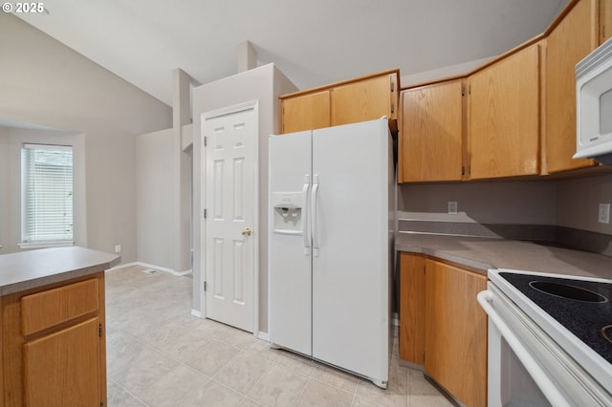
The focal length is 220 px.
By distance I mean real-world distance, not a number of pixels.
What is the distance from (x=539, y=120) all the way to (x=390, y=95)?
91 cm

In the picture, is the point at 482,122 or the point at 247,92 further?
the point at 247,92

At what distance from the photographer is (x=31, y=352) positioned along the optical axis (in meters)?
0.93

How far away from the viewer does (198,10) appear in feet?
7.80

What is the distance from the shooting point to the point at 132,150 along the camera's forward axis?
13.8 ft

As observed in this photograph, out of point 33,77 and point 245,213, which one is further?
point 33,77

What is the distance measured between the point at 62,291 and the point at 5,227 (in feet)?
12.9

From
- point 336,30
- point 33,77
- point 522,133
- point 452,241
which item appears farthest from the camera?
point 33,77

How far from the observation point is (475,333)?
1.22 m

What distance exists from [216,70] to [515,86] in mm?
3529

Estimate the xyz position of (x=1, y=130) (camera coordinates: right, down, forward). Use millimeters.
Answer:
(-4344, -1043, 3145)

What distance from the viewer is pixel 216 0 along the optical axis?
2.23 meters

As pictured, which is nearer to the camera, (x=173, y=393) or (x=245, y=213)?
(x=173, y=393)

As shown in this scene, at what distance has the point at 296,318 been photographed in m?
1.73

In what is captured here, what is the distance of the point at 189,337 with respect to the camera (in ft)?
6.79

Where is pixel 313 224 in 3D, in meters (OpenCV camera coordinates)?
(0.05, 0.16, 1.62)

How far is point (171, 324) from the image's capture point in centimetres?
229

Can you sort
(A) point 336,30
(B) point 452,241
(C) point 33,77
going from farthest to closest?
1. (C) point 33,77
2. (A) point 336,30
3. (B) point 452,241

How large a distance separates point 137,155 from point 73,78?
1.36 meters

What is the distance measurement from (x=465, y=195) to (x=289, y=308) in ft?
6.17

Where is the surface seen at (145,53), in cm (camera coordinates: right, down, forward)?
(-245, -230, 337)

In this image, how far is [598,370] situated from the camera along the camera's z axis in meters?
0.46

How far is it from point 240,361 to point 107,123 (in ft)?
14.7
